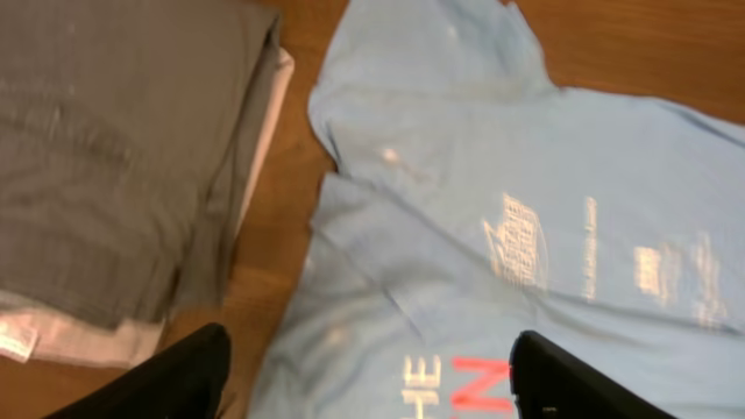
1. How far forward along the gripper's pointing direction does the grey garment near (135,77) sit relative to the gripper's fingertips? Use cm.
21.0 cm ahead.
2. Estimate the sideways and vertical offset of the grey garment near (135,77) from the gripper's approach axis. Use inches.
It's 6.7 in to the left and 1.6 in up.
